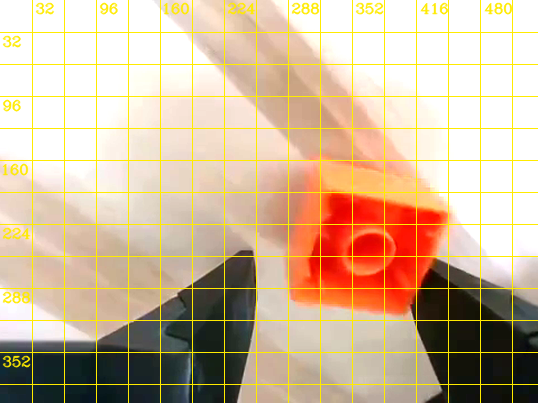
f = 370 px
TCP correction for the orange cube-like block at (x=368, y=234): right by 0.5 cm / up by 1.9 cm
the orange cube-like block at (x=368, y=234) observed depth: 8.4 cm
